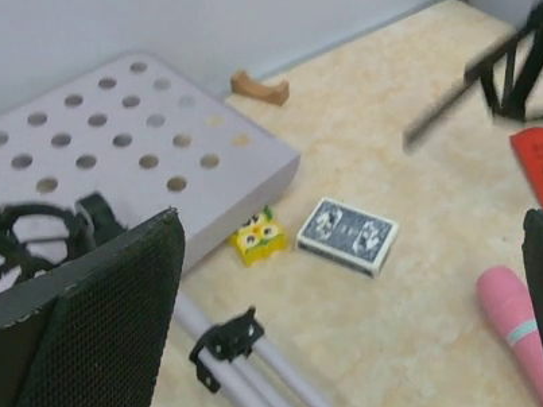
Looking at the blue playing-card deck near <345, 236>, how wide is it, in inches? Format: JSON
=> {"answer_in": 3.6}
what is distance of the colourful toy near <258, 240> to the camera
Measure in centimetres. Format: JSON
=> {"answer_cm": 58.4}
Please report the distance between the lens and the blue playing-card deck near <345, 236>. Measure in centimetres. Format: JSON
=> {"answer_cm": 59.1}
